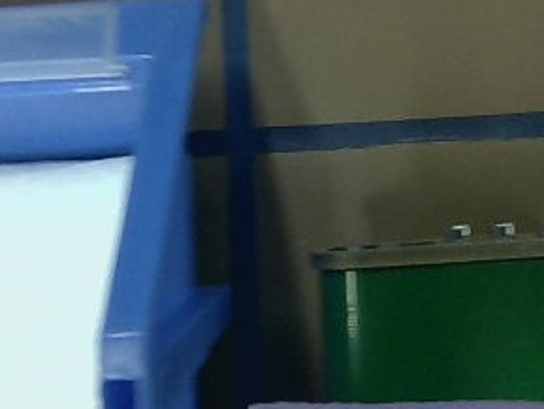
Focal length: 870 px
Q: Quick one: depth of the surface at column 4, row 349, in inches? A rough figure will do. Number only.
A: 13
Q: Estimate how far from the lens the surface at column 349, row 168 is. (Unit: inches) A rough figure will do. Number only.
A: 14
Q: What's the distance to the surface at column 369, row 212 from the camera position, in inches? A rough figure will do. Number only.
A: 14
Q: Find the distance between the surface at column 91, row 219 and the camera. (Unit: inches) A rough figure will do. Number only.
A: 13
Q: How far apart, point to point, are the surface at column 4, row 349 and the surface at column 369, row 212, in inches? A rough figure will do. Number only.
A: 6
